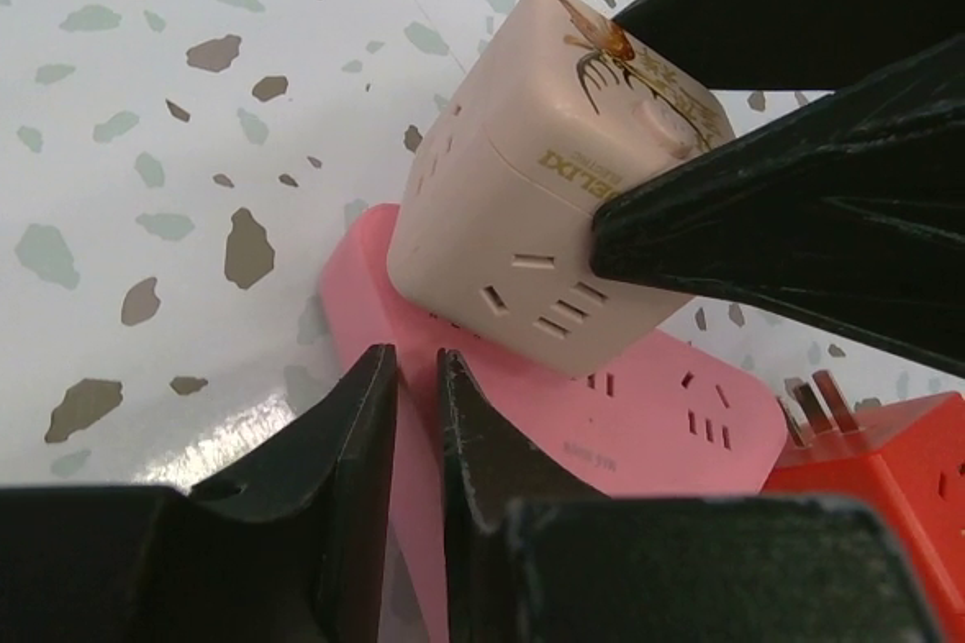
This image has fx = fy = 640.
### If I drag the red cube adapter @ (893, 455) straight toward the pink power strip, which way does it move in the image, right or left?
left

### If a sensor reports each object's distance from the lens in meters, which reading would be higher, the red cube adapter @ (893, 455) or the pale beige plastic cube adapter @ (569, 114)?
the red cube adapter

### Asked which side of the pink power strip the red cube adapter @ (893, 455) is on, which answer would be the truth, right or left?
right

### If depth is the z coordinate along the optical axis, pointing away from the lens, is the depth of the pink power strip higher than that of the pale beige plastic cube adapter @ (569, 114)?
yes

